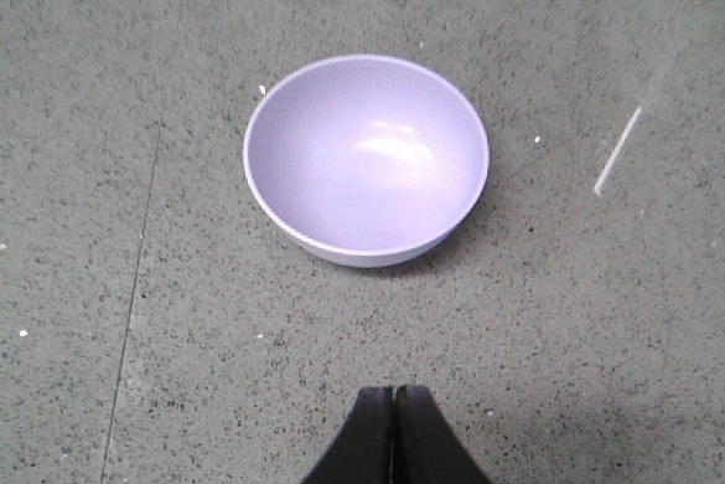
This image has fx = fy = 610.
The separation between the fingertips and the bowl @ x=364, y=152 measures 29.0 cm.
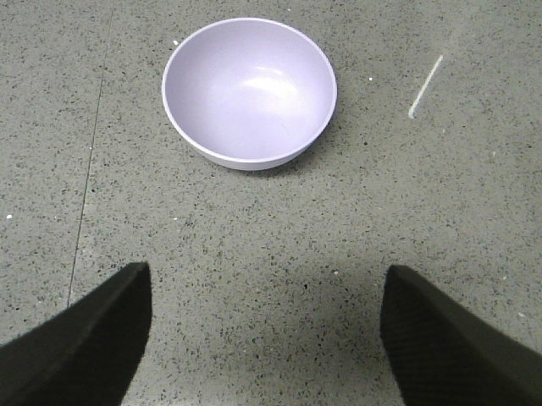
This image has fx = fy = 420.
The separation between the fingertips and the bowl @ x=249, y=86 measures 28.2 cm.
